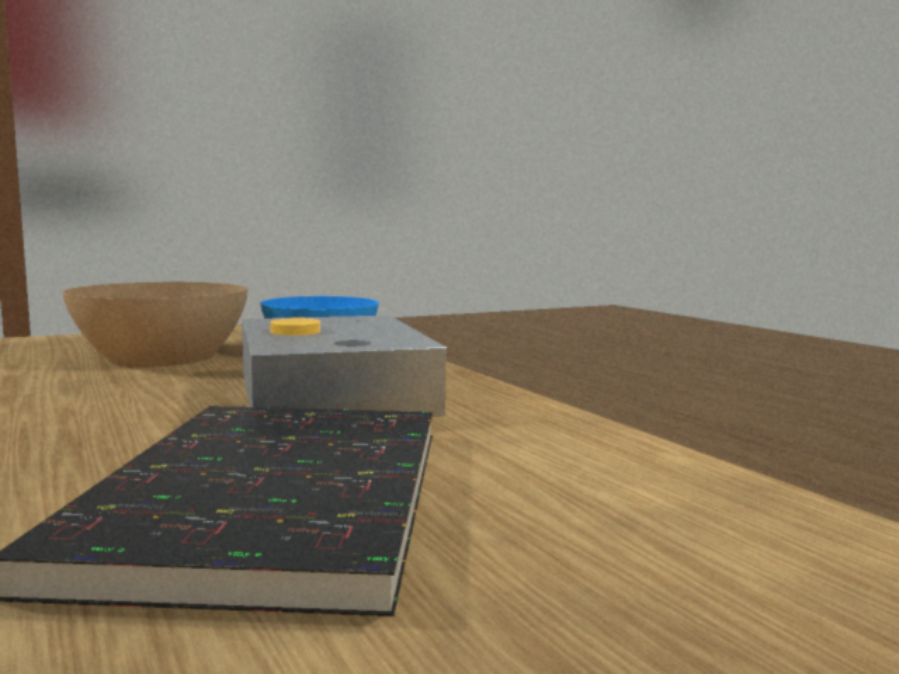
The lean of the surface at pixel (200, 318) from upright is 21°.
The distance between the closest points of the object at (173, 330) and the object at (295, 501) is 7.9 inches.
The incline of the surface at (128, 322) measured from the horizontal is 69°.
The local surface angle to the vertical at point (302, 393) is 0°.
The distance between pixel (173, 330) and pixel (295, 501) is 15.3 inches.
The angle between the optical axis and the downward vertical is 81°.
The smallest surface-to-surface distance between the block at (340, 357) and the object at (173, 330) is 1.8 inches.
